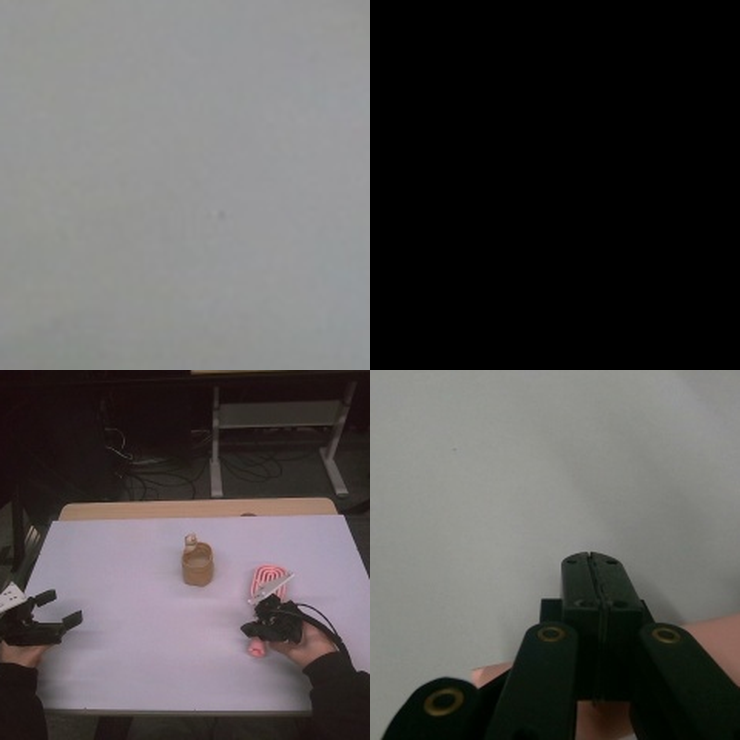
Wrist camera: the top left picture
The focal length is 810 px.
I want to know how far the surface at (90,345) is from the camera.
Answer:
Maybe 19.5 cm.
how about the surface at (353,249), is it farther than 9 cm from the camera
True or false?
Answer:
True
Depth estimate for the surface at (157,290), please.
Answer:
Depth: 20.8 cm.
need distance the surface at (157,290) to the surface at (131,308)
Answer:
Around 0.9 cm, point to point.
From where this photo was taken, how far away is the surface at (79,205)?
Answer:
Its depth is about 22.8 cm.
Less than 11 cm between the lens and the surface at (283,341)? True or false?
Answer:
False
